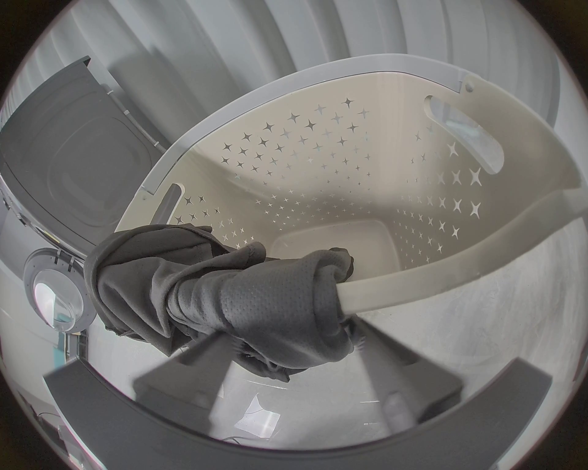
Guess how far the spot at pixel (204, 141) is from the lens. 22.0 centimeters
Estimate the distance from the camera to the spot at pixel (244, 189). 31.7 centimeters
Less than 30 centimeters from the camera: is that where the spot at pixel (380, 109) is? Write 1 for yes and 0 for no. 1
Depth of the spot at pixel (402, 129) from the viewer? 16.9 centimeters
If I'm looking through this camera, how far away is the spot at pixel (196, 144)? 22.0 centimeters
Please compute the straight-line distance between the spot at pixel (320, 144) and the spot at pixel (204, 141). 19.4 centimeters
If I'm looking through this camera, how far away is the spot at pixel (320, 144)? 23.3 centimeters
